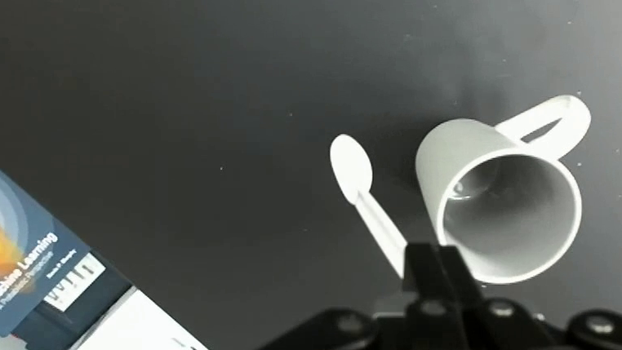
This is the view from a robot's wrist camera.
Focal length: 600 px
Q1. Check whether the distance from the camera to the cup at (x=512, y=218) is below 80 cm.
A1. yes

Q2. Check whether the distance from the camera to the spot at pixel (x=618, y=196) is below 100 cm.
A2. yes

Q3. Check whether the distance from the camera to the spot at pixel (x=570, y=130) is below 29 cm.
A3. no

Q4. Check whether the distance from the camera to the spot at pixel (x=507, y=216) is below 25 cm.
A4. no

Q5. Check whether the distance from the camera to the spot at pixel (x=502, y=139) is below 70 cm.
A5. yes

